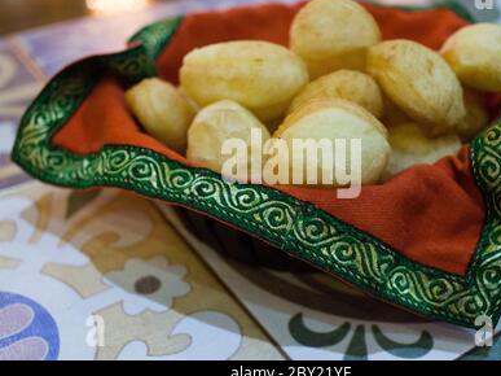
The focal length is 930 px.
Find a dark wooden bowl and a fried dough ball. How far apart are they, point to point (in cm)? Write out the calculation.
Dark wooden bowl: at (240, 244), depth ≈ 42.0 cm
Fried dough ball: at (245, 75), depth ≈ 43.2 cm
Offset in the image plane ≈ 7.7 cm
Depth offset = 43.2 - 42.0 = 1.2 cm
Straight-line distance = √(offset in the image plane² + depth offset²) = √(7.7² + 1.2²) = 7.8 cm
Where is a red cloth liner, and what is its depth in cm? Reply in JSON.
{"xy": [379, 210], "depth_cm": 39.2}
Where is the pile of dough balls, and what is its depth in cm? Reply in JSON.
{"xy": [339, 88], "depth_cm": 42.7}
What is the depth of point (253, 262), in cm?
43.0
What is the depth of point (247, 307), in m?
0.41
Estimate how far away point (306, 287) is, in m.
0.42
